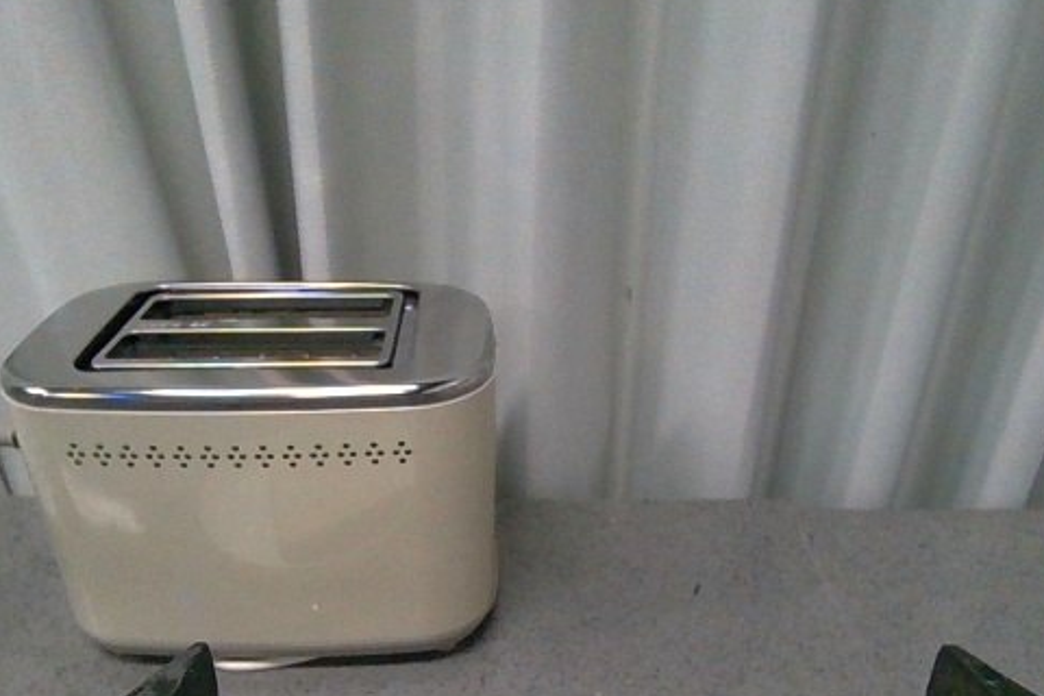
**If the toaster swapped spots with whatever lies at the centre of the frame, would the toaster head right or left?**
right

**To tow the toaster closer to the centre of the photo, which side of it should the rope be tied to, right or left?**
right

